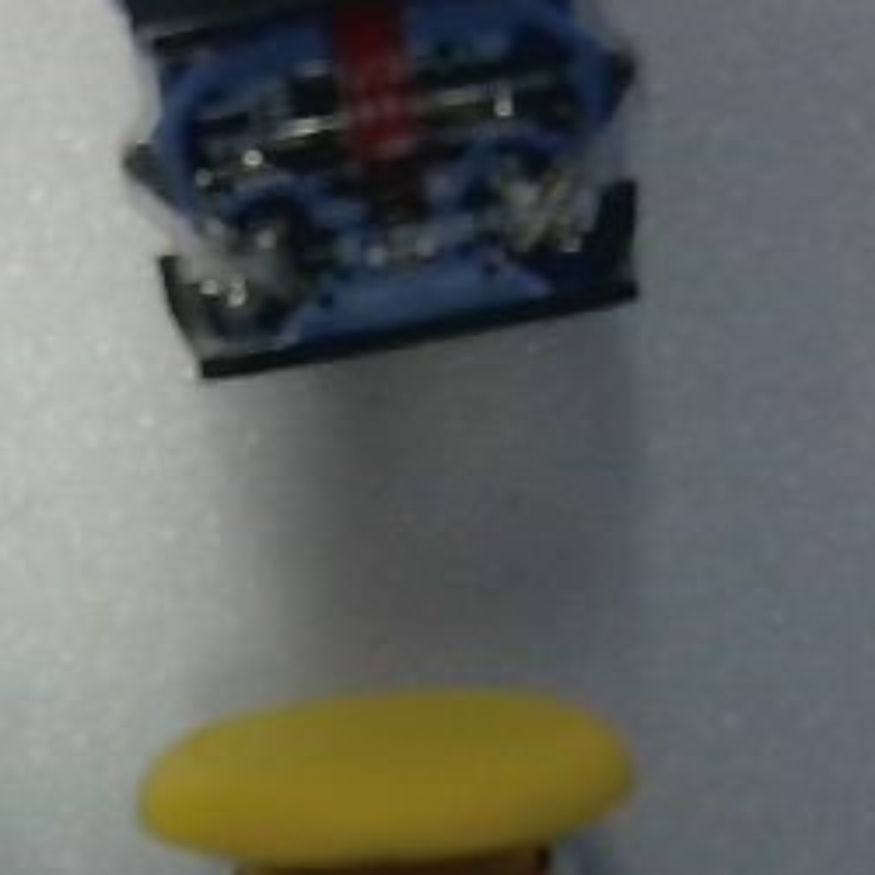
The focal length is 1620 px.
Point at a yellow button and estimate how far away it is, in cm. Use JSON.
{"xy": [365, 778], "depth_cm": 12.7}
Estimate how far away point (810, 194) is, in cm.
14.3
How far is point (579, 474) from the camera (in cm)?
14.6
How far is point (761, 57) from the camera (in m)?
0.14
